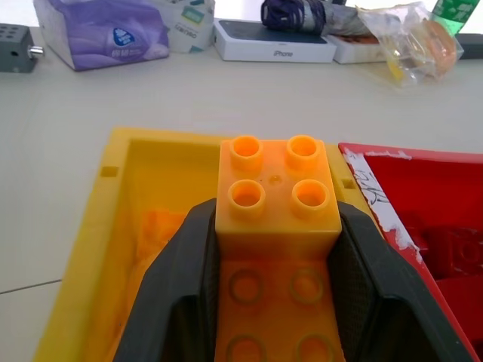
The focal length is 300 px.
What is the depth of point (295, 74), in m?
0.431
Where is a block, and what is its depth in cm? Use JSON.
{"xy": [277, 213], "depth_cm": 7.8}
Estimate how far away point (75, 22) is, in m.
0.306
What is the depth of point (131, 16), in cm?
34.3
